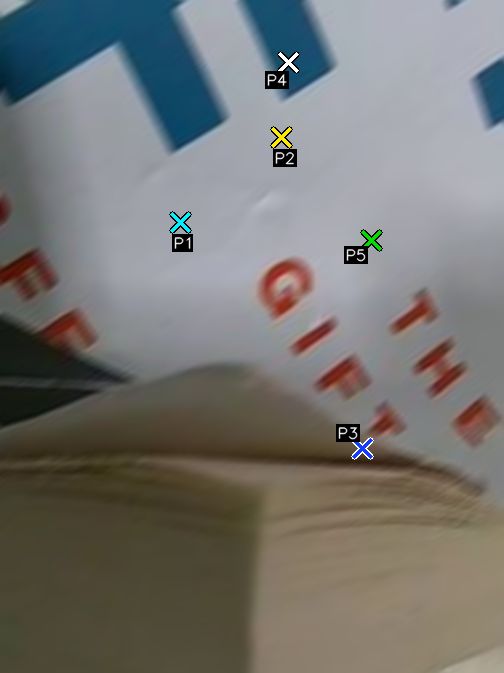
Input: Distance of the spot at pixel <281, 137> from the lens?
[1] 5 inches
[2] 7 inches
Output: [1]
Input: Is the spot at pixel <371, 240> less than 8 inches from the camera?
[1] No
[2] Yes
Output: [2]
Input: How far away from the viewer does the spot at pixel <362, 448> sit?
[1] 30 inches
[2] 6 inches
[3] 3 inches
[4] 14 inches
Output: [3]
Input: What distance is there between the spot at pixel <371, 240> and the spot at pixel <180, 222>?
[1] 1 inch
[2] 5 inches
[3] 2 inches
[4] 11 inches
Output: [1]
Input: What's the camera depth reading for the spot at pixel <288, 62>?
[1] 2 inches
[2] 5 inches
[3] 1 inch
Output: [2]
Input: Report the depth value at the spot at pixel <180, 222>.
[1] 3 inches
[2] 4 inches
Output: [2]
